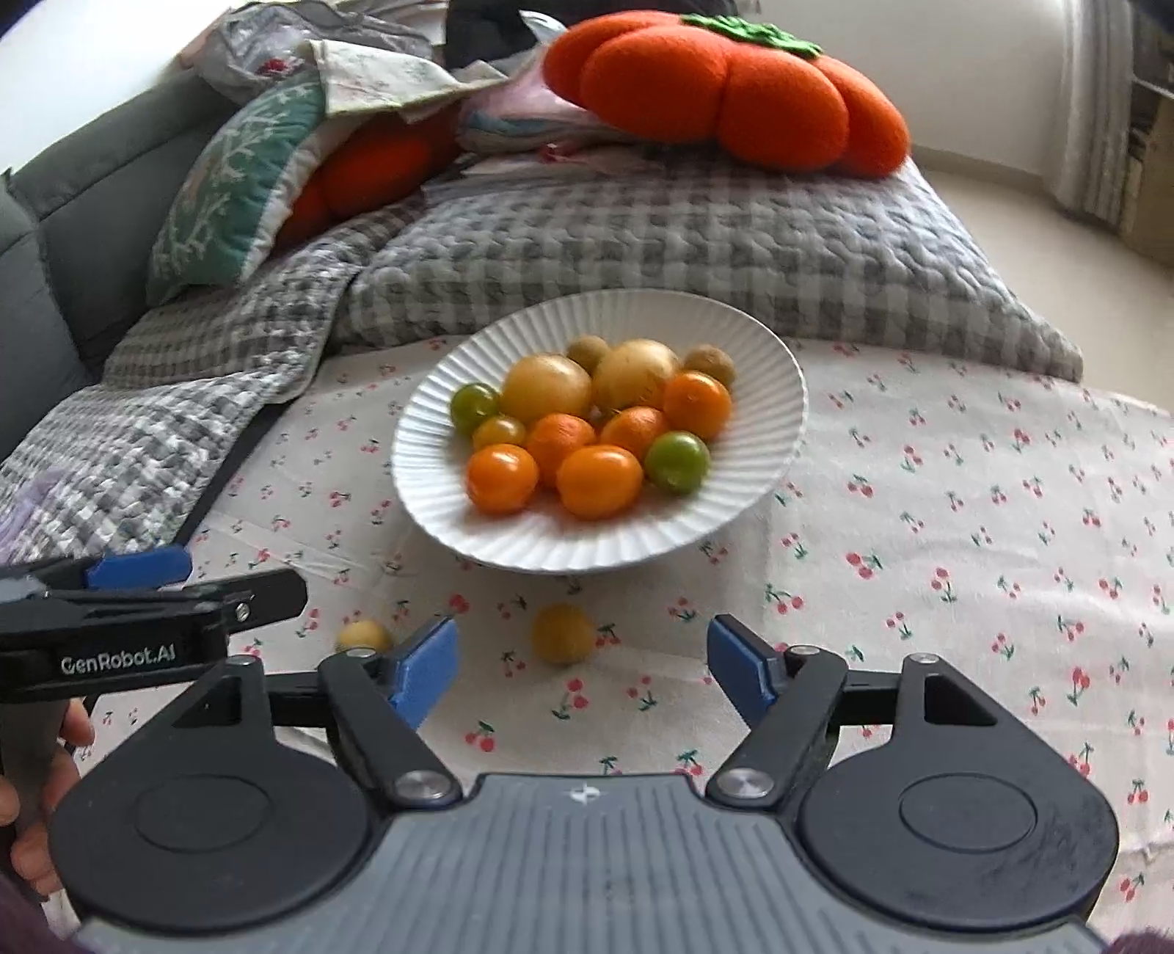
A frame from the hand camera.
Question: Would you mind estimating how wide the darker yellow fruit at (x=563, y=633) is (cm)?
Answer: about 2.7 cm

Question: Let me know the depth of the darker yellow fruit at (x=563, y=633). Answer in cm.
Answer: about 21.7 cm

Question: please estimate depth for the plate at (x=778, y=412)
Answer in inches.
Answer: about 9.7 in

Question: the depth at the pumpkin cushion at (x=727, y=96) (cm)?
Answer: about 33.2 cm

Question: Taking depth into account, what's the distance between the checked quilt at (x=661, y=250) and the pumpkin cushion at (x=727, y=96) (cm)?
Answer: about 15.7 cm

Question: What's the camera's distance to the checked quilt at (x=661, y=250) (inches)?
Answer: about 13.7 in

